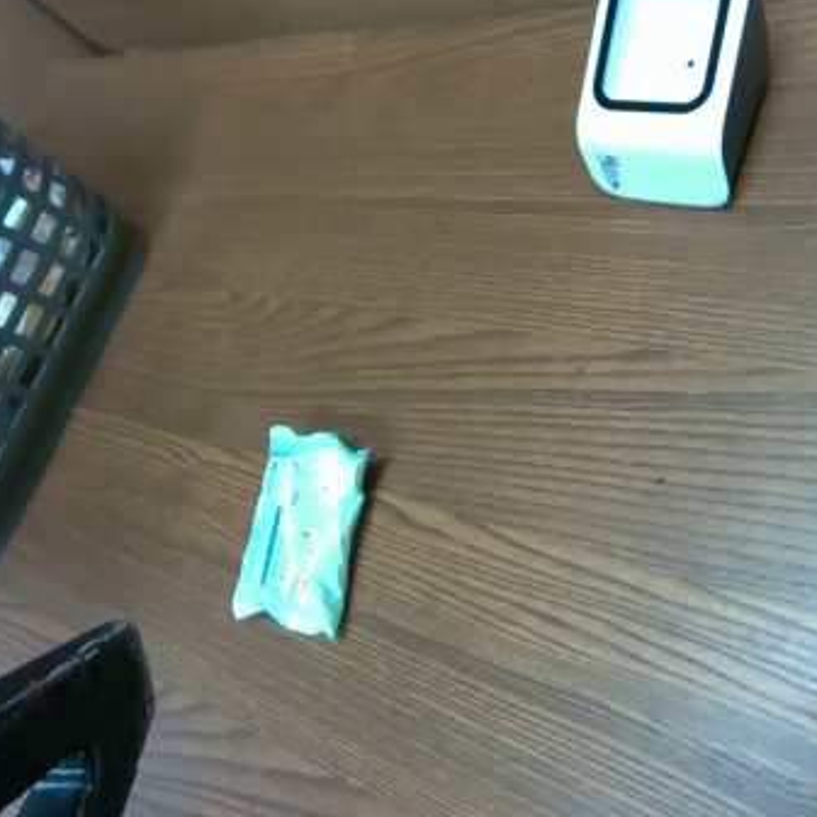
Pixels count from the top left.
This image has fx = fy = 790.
Q1. Please estimate the real-world length of the green packet, taking its longest visible dimension. Report lengths in cm. Return JSON.
A1. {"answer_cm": 12.3}

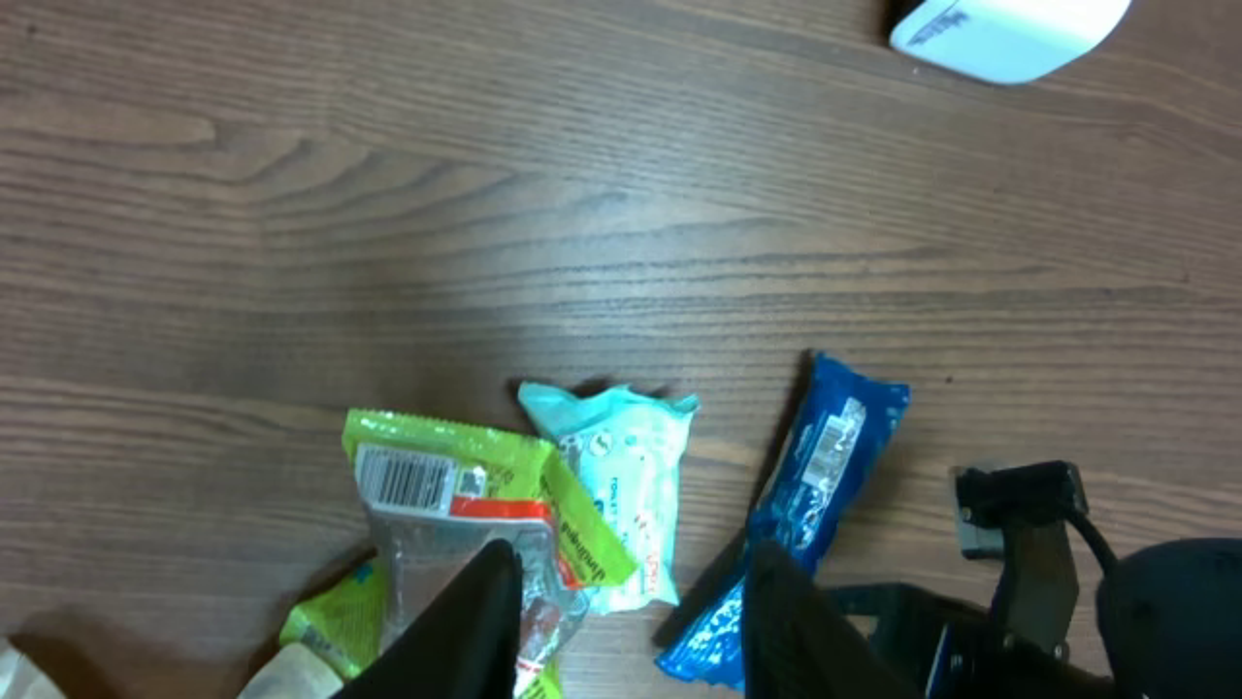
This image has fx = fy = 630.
Q2. Please estimate the real-world length of the barcode @ [402, 476], taking its longest visible dimension. Report lengths in cm. Return JSON.
A2. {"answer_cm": 3.6}

